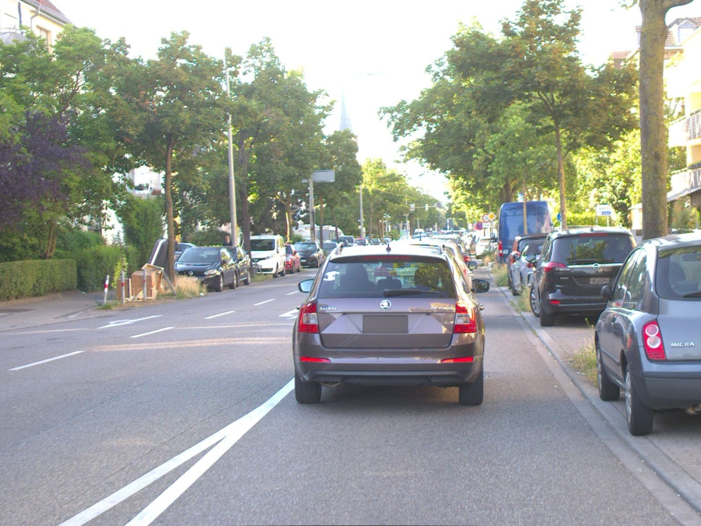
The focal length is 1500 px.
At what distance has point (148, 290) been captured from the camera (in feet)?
143

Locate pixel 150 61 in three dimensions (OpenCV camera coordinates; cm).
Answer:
(-601, -603, 4518)

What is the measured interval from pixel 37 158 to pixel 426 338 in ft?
85.5

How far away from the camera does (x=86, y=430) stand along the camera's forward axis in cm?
1200

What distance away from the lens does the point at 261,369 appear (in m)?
17.4

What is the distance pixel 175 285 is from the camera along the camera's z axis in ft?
147

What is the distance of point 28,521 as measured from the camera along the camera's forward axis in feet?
27.1

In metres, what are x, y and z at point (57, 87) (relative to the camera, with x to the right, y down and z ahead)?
(-8.62, -5.13, 44.09)

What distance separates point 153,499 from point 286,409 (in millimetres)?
4561

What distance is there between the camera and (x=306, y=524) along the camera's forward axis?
8.18 m

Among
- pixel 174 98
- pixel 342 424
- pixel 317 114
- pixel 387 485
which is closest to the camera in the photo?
pixel 387 485

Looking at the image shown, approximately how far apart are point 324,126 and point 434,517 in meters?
66.2

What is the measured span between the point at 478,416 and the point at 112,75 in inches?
1427

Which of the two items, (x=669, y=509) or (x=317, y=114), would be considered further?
(x=317, y=114)

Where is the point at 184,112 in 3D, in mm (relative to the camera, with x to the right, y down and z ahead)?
(-4849, -4358, 43838)

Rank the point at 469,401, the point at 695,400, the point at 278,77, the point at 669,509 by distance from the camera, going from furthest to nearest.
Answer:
the point at 278,77 → the point at 469,401 → the point at 695,400 → the point at 669,509

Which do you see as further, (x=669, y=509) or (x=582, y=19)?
(x=582, y=19)

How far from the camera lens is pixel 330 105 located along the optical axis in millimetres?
76817

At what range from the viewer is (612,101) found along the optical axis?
1210 inches

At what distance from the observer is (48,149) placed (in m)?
39.7

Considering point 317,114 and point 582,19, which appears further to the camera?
point 317,114

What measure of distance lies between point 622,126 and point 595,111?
64 cm

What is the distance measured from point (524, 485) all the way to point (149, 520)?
2.50 metres
